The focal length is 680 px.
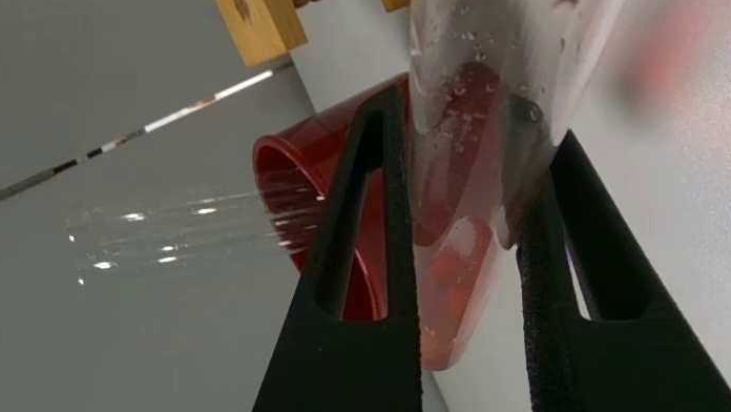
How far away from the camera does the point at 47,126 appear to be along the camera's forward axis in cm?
37.7

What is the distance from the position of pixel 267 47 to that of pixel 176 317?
0.256 metres

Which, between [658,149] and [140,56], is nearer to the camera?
[658,149]

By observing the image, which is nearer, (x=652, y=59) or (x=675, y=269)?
(x=652, y=59)

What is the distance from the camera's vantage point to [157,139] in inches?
15.83

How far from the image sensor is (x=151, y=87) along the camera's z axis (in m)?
0.398

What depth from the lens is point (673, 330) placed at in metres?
0.079

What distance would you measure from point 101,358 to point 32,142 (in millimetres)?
127

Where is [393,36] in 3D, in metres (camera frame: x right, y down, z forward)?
(0.013, -0.079, 0.310)

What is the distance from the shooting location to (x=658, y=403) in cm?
7.2

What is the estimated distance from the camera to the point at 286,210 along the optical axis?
0.275m

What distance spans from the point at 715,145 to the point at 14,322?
35.5 cm

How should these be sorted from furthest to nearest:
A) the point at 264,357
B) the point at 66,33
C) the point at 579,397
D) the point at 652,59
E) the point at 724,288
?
1. the point at 264,357
2. the point at 66,33
3. the point at 724,288
4. the point at 652,59
5. the point at 579,397

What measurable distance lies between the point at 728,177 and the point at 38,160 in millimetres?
339

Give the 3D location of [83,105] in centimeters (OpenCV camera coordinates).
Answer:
(-15.8, -5.7, 38.4)

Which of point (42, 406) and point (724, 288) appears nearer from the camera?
point (724, 288)

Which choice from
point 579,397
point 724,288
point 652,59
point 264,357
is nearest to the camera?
point 579,397

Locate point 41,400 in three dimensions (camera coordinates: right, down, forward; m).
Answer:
(-0.175, 0.105, 0.389)

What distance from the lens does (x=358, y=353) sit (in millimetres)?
80

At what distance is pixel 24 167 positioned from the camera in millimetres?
374

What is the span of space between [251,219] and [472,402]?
0.612ft

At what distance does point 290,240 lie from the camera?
11.11 inches

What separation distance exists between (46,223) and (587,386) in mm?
367
